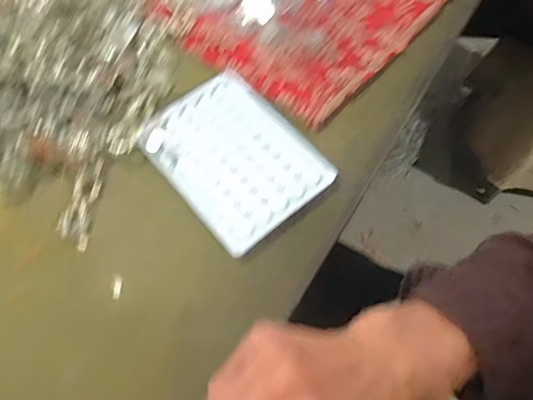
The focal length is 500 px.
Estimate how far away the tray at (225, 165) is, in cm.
37.6
